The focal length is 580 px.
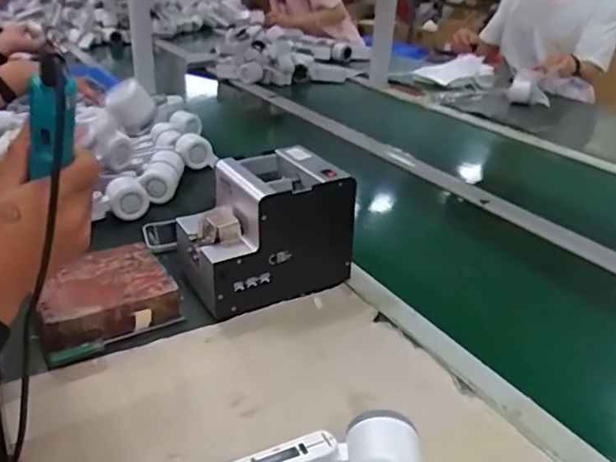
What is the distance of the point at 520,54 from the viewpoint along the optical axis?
5.879 feet

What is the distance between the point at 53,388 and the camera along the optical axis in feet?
1.76

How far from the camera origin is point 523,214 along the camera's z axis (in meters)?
0.92

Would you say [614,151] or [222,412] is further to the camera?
[614,151]

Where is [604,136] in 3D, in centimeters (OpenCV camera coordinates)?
(86.3, -27.6, 176.6)

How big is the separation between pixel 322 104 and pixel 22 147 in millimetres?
1318

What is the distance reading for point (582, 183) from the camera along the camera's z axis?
118.6 centimetres

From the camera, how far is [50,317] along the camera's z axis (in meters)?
0.57

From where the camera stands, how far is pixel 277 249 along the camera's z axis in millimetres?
641

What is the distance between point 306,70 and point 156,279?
1.07m

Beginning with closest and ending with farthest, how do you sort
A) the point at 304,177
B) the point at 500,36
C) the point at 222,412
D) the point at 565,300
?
the point at 222,412, the point at 304,177, the point at 565,300, the point at 500,36

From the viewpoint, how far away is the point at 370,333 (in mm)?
633

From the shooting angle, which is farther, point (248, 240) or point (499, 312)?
point (499, 312)

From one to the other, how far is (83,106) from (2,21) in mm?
1254

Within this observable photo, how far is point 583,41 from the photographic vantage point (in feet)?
5.46

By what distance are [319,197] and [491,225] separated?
1166 mm

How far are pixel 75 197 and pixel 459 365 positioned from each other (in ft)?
1.32

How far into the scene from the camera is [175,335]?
2.046ft

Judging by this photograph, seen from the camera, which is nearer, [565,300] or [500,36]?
[565,300]

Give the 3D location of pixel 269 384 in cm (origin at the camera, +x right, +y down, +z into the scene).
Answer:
(-3.9, 15.1, 56.7)

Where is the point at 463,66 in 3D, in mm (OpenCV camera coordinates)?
(413, -439, 1583)

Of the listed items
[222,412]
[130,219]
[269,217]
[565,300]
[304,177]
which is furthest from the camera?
[565,300]

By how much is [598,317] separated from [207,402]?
133.0 centimetres
